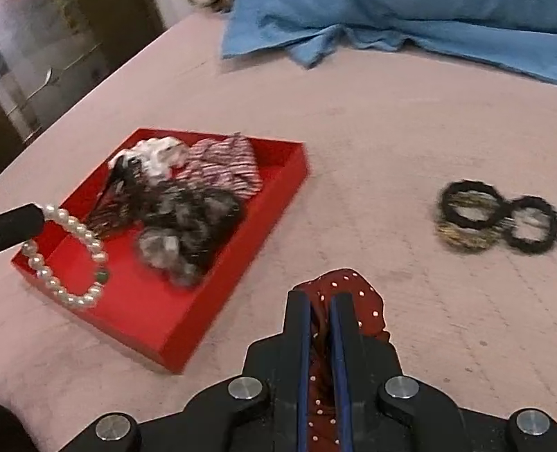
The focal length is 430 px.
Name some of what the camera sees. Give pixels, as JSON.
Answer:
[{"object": "red dotted scrunchie", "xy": [361, 298]}]

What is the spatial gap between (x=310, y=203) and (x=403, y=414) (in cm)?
32.8

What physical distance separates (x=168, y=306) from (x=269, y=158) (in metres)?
0.182

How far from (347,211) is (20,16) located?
3.405 feet

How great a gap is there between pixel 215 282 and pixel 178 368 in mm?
71

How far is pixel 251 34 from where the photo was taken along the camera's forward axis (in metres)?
0.655

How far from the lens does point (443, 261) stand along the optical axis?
1.015 ft

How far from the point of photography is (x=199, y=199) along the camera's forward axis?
0.355 meters

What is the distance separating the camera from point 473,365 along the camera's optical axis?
247mm

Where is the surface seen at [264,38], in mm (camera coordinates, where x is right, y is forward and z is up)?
(-27, 649, 306)

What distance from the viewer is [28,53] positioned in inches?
36.35

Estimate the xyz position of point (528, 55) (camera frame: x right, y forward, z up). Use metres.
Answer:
(0.324, 0.450, 0.219)

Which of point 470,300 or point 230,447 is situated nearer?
point 230,447

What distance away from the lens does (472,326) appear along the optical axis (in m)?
0.266

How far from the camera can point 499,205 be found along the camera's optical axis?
0.314m

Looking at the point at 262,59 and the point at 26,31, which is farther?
the point at 26,31

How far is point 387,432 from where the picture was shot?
0.224 ft

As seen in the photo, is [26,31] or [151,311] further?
[26,31]
